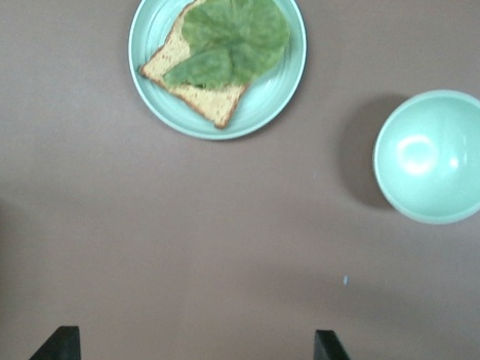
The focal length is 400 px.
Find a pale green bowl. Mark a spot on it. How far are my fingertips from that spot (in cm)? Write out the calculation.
Where the fingertips would meet: pixel (197, 351), depth ≈ 16.4 cm
Pale green bowl: pixel (441, 156), depth ≈ 44.8 cm
Forward = object depth − fingertip depth = 44.8 − 16.4 = 28.4 cm
Right of the fingertips ≈ 25.9 cm
Down from the fingertips ≈ -11.3 cm
Total distance = √(forward² + right² + down²) = √(28.4² + 25.9² + (-11.3)²) = 40.1 cm
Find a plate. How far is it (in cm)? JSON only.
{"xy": [154, 25], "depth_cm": 45.6}
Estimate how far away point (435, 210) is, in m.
0.436
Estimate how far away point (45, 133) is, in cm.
48.9
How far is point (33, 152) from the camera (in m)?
0.492
